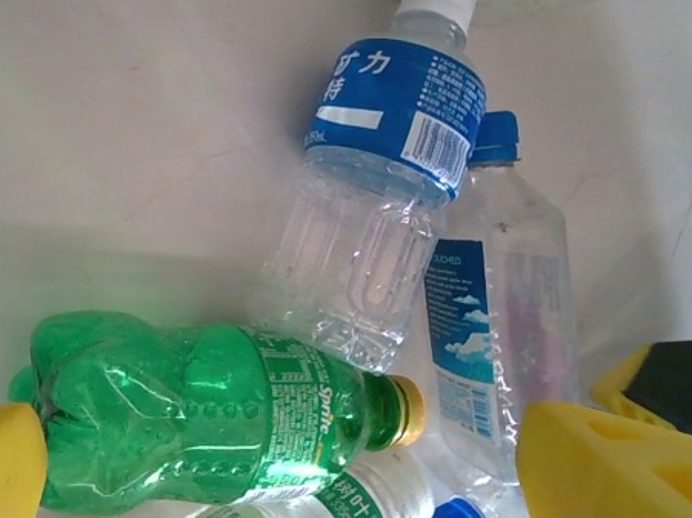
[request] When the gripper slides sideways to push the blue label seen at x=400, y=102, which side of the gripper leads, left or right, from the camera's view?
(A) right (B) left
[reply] (A)
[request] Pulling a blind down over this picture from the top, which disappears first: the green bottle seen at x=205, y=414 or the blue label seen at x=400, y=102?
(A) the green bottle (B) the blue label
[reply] (B)
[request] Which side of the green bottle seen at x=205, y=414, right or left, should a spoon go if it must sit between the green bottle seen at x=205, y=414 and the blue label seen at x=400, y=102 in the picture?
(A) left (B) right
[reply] (B)
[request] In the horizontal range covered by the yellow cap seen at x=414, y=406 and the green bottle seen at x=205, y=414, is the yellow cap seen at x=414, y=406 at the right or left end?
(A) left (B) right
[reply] (B)
